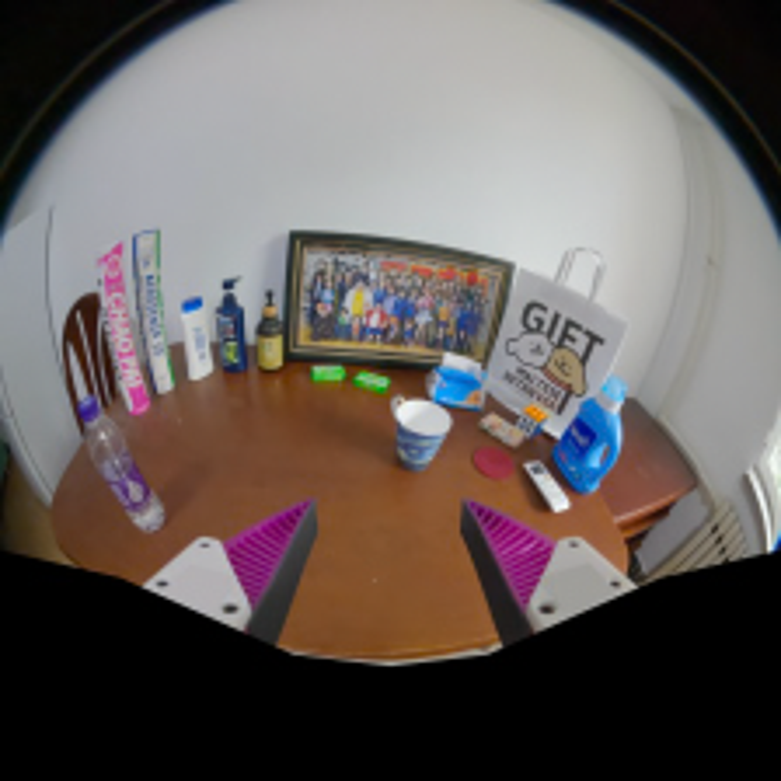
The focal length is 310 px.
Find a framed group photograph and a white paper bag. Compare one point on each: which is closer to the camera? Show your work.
Framed group photograph: pixel (350, 298), depth: about 75.3 cm
White paper bag: pixel (556, 346), depth: about 62.1 cm
Comparison: 62.1 < 75.3
Answer: white paper bag
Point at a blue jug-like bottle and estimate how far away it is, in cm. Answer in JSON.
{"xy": [590, 444], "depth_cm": 51.2}
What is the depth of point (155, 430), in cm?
48.7
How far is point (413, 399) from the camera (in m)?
0.738
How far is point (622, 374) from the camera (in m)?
1.103
